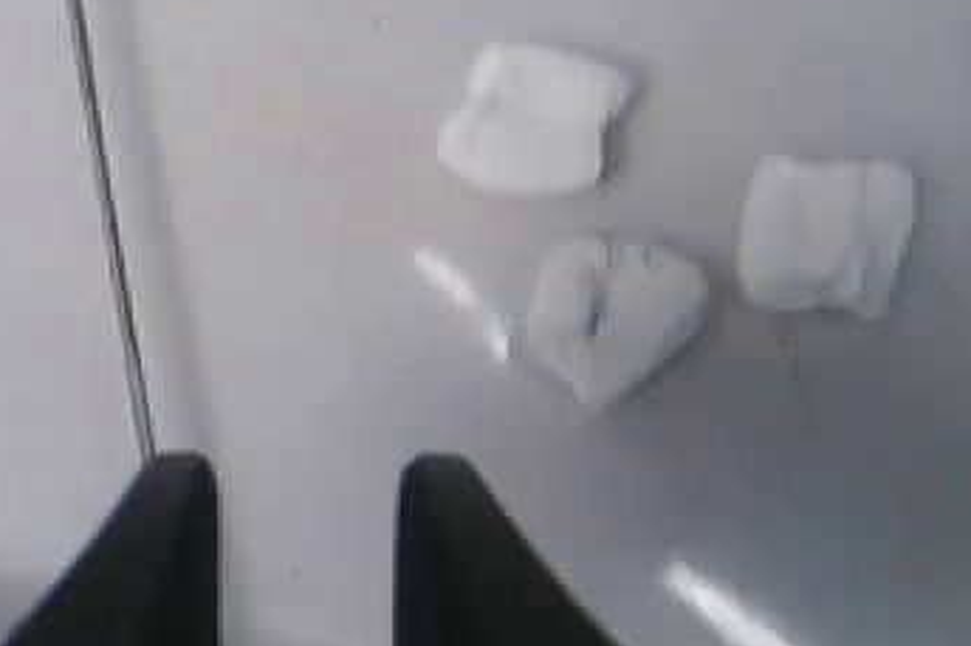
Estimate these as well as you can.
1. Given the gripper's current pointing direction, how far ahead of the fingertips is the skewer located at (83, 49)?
5.6 in
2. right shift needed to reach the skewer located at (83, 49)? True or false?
false
